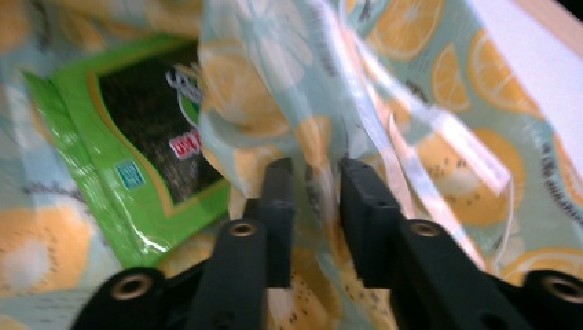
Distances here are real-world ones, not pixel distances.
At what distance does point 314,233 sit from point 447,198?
58 mm

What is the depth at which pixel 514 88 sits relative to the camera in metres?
0.128

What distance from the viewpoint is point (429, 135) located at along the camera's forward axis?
0.116m

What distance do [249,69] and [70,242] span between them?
11.0 cm

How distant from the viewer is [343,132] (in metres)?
0.092

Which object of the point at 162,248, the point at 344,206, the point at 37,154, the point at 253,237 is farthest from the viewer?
the point at 37,154

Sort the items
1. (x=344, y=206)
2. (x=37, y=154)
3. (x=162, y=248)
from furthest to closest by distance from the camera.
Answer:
(x=37, y=154), (x=162, y=248), (x=344, y=206)

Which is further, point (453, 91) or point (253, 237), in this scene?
point (453, 91)

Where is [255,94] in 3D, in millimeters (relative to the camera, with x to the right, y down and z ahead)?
(-11, -22, 92)

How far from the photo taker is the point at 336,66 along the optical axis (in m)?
0.091

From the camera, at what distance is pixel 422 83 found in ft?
0.539

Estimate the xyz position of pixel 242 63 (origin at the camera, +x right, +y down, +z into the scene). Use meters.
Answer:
(-0.014, -0.030, 0.089)

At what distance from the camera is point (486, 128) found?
0.132 meters

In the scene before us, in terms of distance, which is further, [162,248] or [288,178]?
[162,248]

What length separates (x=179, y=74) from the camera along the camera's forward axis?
0.500ft

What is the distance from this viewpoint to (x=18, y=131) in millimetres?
134

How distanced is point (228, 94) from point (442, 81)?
0.379 feet

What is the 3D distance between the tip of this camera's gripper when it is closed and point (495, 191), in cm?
7.8

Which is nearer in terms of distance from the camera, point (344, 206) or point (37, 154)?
point (344, 206)

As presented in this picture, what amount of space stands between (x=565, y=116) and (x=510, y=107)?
0.419ft

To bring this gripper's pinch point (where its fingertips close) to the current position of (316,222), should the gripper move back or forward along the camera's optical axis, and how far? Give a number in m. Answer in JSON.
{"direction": "back", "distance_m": 0.022}

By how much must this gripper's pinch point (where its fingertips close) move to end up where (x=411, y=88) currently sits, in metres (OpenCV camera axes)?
(0.060, -0.050, 0.057)

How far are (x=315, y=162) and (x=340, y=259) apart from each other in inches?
1.16

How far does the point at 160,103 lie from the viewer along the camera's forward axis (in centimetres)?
14.4

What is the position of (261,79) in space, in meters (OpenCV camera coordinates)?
(-0.009, -0.025, 0.089)

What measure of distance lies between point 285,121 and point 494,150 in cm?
9.1

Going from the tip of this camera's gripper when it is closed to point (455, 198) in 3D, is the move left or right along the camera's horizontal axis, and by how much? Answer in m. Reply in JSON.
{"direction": "right", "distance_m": 0.054}
